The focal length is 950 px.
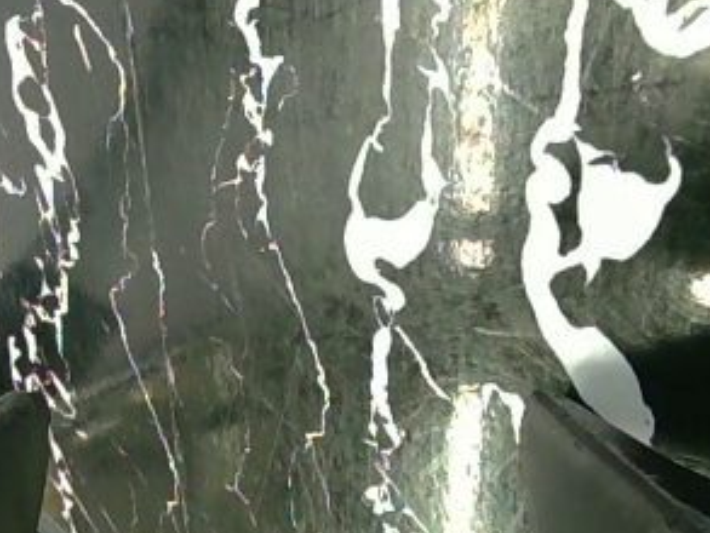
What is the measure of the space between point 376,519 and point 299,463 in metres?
0.024

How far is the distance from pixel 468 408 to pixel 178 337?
9.5 centimetres

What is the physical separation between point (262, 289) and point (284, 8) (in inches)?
2.44

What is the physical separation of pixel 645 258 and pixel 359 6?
61 millimetres

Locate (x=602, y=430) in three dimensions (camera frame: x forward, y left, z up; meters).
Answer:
(0.125, -0.032, -0.021)

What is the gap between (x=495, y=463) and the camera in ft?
0.556

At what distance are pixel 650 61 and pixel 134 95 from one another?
0.127 meters

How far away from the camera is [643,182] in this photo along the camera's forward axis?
0.130m

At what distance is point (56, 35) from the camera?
0.757 feet

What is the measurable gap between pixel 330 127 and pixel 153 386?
0.386ft

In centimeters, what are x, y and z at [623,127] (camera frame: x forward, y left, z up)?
(12.9, -3.6, 1.8)

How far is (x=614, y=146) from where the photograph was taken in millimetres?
131

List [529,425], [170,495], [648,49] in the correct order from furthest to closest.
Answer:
[170,495] → [529,425] → [648,49]

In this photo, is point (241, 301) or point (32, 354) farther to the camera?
point (32, 354)

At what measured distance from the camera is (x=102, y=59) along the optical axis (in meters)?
0.219

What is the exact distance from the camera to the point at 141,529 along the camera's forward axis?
301mm

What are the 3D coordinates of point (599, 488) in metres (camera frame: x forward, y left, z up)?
(0.114, -0.029, -0.026)

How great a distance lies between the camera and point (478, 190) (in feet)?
0.495

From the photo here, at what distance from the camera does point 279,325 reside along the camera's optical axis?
0.667 feet

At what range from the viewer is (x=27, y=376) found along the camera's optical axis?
1.078 ft

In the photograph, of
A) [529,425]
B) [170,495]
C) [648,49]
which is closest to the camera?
[648,49]

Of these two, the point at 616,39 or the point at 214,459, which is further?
the point at 214,459
